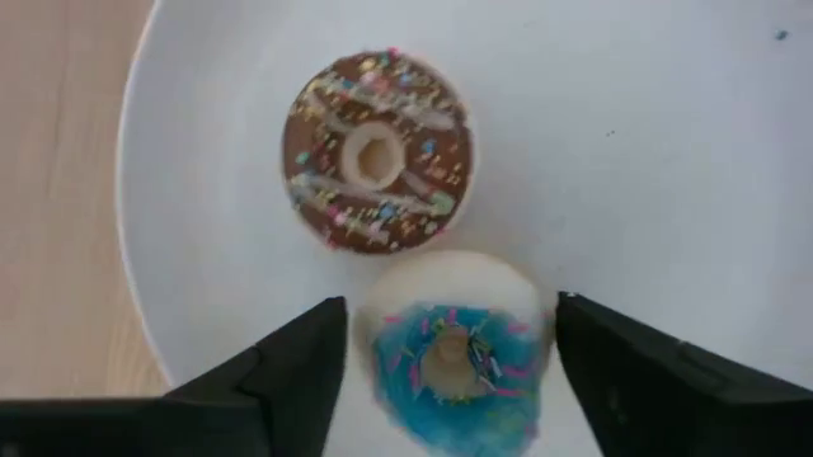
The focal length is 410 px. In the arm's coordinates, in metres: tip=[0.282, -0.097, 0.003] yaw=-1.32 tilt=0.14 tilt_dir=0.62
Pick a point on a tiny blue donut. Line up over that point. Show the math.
Tiny blue donut: at (451, 362)
Going straight down, the gripper lands at: (447, 304)
Error right in the image ≈ 0.000 m
Error up in the image ≈ -0.006 m
Image right, in the arm's axes = (cos(yaw), sin(yaw)) = (cos(-1.32), sin(-1.32)) = (0.248, -0.969)
Image up, in the arm's axes = (-sin(yaw), cos(yaw)) = (0.969, 0.248)
Move = error right × image right + error up × image up = 0.000 × (0.248, -0.969) + (-0.006) × (0.969, 0.248) = (-0.006, -0.001) m
Target = tip + move = (0.282, -0.097) + (-0.006, -0.001) = (0.276, -0.098) m
Distance to move = √((-0.006)² + (-0.001)²) = 0.006 m
Already lined up (within 0.02 m)? 0.006 < 0.02, so yes
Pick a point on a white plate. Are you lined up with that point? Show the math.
White plate: at (635, 152)
Going straight down, the gripper lands at: (447, 304)
Error right in the image ≈ 0.048 m
Error up in the image ≈ 0.039 m
Image right, in the arm's axes = (cos(yaw), sin(yaw)) = (cos(-1.32), sin(-1.32)) = (0.248, -0.969)
Image up, in the arm's axes = (-sin(yaw), cos(yaw)) = (0.969, 0.248)
Move = error right × image right + error up × image up = 0.048 × (0.248, -0.969) + 0.039 × (0.969, 0.248) = (0.050, -0.037) m
Target = tip + move = (0.282, -0.097) + (0.050, -0.037) = (0.332, -0.134) m
Distance to move = √(0.050² + (-0.037)²) = 0.062 m
Lined up (within 0.02 m)? 0.062 ≥ 0.02, so no
